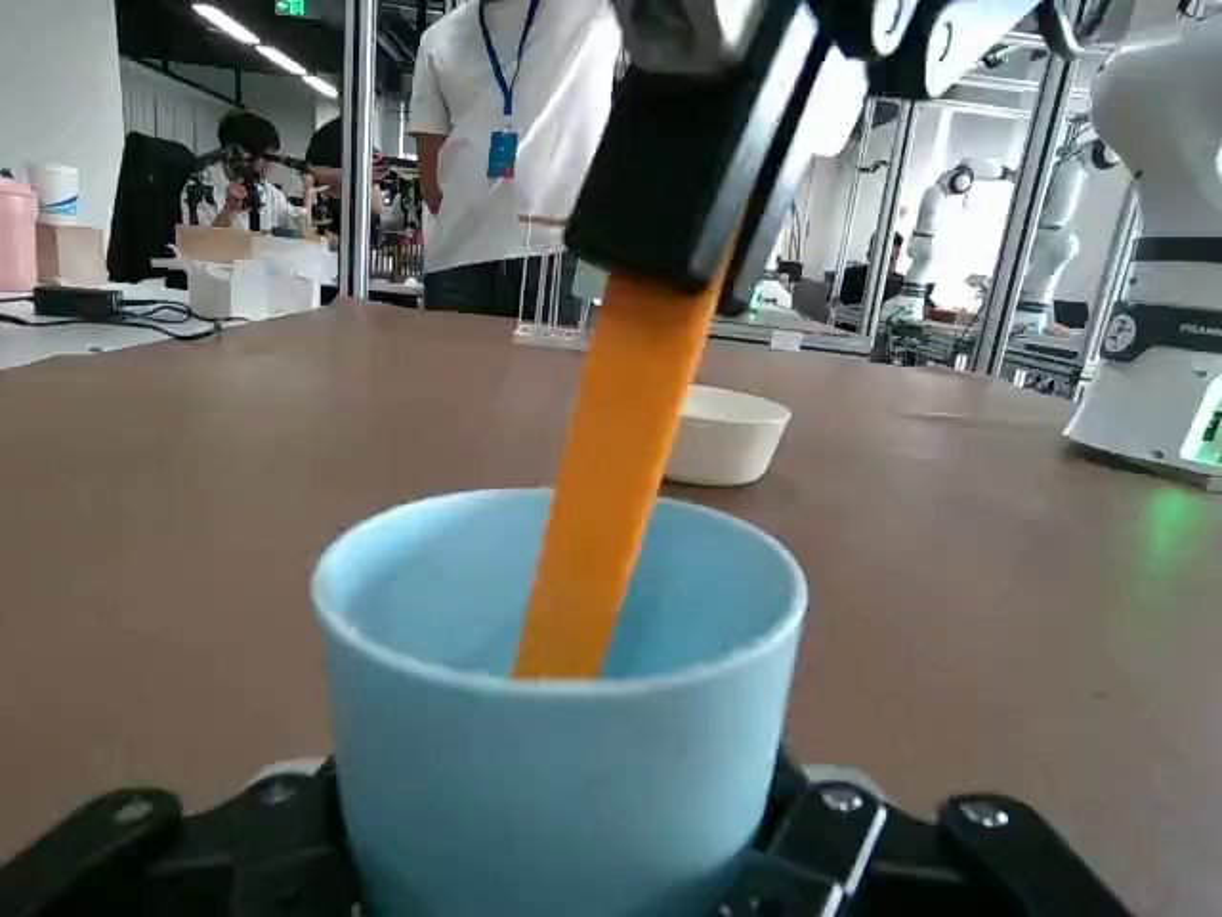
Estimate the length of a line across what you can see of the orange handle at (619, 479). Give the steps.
Actual size ≈ 1.5 cm
Edge pixels: (560, 461), (659, 491)
Size in pixels = √((659 - 560)² + (491 - 461)²) = 103 px
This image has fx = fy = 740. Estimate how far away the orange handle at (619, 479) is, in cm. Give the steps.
Depth = focal length · actual size / size in pixels = 740 · 1.5 / 103 = 10.8 cm
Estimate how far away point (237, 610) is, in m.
0.257
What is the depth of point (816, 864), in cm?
8.9
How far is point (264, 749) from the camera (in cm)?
19.1
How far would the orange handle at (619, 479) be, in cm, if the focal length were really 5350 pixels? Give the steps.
Depth = focal length · actual size / size in pixels = 5350 · 1.5 / 103 = 77.9 cm
